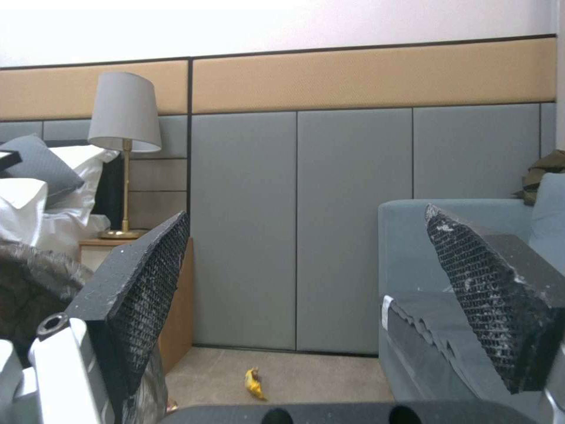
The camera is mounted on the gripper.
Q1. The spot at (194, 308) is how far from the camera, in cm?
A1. about 134.6 cm

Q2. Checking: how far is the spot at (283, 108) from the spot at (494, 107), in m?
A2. about 0.854 m

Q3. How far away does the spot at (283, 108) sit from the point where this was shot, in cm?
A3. about 128.8 cm

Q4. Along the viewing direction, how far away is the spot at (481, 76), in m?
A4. about 1.157 m

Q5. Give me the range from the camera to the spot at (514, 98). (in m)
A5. about 1.139 m

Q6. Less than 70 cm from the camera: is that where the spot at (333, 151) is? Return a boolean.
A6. false

